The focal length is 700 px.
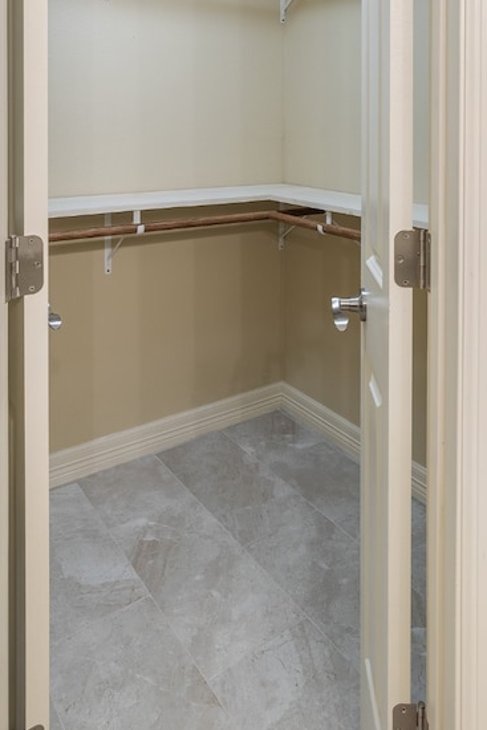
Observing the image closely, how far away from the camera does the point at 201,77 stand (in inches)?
116

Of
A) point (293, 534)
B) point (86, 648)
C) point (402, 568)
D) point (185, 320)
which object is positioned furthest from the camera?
point (185, 320)

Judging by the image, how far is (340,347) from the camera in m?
3.11

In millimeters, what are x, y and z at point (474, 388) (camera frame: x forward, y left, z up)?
(936, -308, -29)

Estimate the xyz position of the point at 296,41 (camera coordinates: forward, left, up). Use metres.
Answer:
(3.06, -0.24, 1.49)

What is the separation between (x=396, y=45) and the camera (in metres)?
1.00

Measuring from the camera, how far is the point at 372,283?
133 centimetres

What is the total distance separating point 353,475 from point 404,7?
2200 millimetres

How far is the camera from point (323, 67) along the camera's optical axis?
2931 millimetres

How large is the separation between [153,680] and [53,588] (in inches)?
20.9

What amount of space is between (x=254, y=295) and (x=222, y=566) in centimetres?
138

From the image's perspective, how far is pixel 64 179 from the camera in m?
2.74

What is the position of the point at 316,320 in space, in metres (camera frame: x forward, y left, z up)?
(3.24, -0.34, 0.21)

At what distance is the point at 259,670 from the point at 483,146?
5.06 ft

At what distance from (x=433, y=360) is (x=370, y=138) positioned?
0.55 metres

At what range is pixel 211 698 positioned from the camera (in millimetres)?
1872

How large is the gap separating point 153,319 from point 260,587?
127 centimetres

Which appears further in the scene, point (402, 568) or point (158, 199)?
point (158, 199)

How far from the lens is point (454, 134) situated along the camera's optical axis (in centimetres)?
89

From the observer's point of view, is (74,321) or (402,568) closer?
(402,568)

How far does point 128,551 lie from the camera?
2.48m

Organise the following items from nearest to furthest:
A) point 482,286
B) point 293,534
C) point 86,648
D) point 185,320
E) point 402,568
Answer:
point 482,286 < point 402,568 < point 86,648 < point 293,534 < point 185,320
